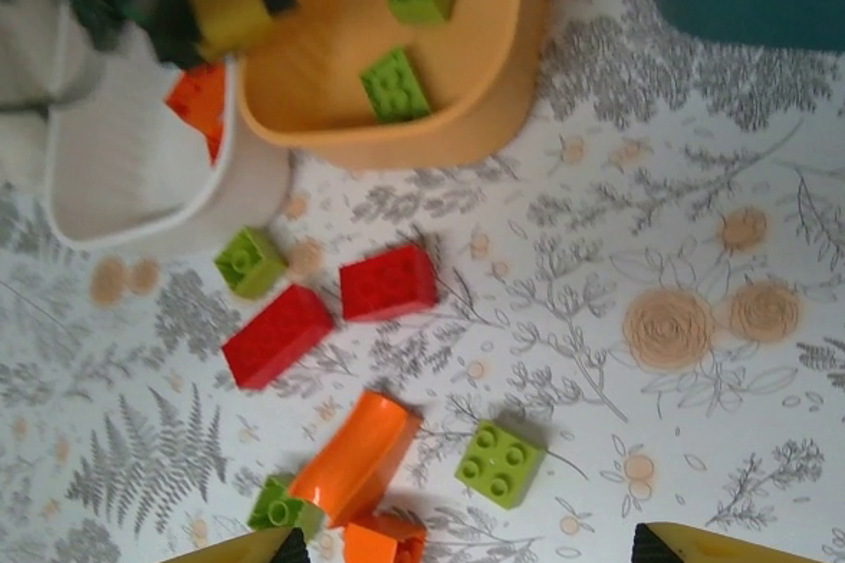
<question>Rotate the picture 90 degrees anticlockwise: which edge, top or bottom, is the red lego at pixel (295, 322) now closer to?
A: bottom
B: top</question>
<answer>A</answer>
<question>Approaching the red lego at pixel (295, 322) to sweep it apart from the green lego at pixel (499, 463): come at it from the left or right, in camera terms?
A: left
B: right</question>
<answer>B</answer>
